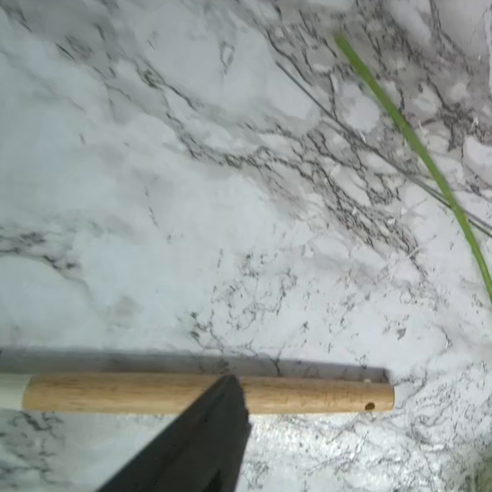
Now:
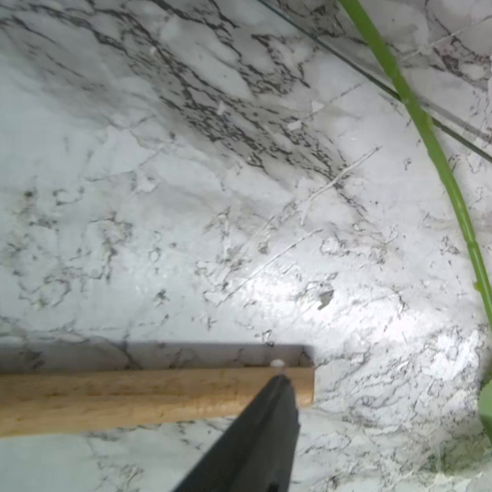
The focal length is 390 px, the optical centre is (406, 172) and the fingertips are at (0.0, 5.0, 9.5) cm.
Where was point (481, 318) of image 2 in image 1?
out of view
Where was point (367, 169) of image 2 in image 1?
[429, 248]
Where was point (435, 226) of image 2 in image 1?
[468, 286]
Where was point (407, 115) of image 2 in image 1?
[452, 216]
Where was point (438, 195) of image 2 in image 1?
[469, 266]
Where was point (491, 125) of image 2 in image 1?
out of view
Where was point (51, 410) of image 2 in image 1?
[243, 394]
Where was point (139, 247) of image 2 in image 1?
[298, 292]
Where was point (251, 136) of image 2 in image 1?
[368, 226]
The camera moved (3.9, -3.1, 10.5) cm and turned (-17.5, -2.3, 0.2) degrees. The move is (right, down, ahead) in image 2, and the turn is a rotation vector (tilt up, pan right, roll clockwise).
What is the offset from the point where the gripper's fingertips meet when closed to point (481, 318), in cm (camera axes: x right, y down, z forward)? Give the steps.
Same point in image 1: out of view, so can't triangulate
Depth: about 17.8 cm
Right of the camera: about 3.4 cm
Down from the camera: about 6.2 cm
From the fingertips = (right, down, depth) - fingertips = (3.4, 6.2, 17.8) - (0.0, 5.0, 9.5) = (3.4, 1.2, 8.3) cm
Is that point where the fingertips would close? no
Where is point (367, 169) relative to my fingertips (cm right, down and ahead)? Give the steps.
Same point in image 1: (429, 248)
Lens distortion: small
Without the rotation = (429, 248) rotated by (17.5, 2.3, -0.2) degrees = (445, 128)
Disparity in x = 445 - 367 = 78 px
Pixels from centre = 445 - 406 = 39 px
Depth = (focal length * move right - pixels from centre * move ahead) / disparity = (390 * 3.9 - 39 * 10.5) / 78 = (1521 - 409.5) / 78 = 1111.5 / 78 = 14.2 cm
Right of the camera = (x - centre x) * depth / focal length = (367 - 406) * 14.2 / 390 = -1.4 cm
Down from the camera = (y - centre y) * depth / focal length = (169 - 172) * 14.2 / 390 = -0.1 cm
From the fingertips = (right, down, depth) - fingertips = (-1.4, -0.1, 14.2) - (0.0, 5.0, 9.5) = (-1.4, -5.1, 4.7) cm
Is that point where the fingertips would close? no
